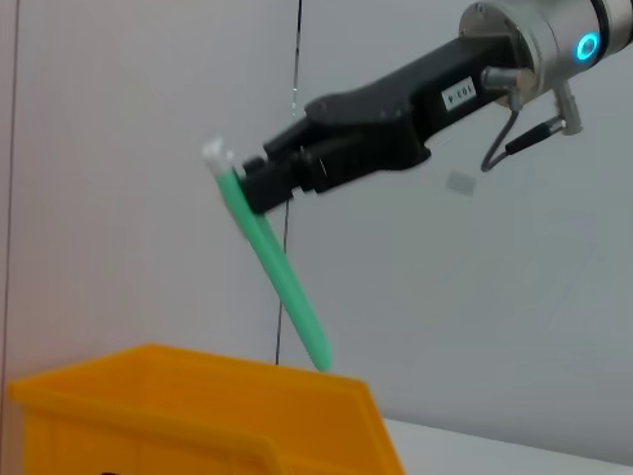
- Would the point at (253, 14) be farther from the viewpoint than the point at (68, 118)? Answer yes or no.
- yes
- From the camera, how far is the point at (578, 202) (centimetres)? Tell me briefly.
- Close to 78.7 centimeters.
- In terms of distance to the camera, which is greater: the point at (164, 400) or the point at (555, 434)? Tell me briefly.
- Probably the point at (555, 434).
- is the point at (175, 221) further away than 200 centimeters from cam
Answer yes or no.
- no
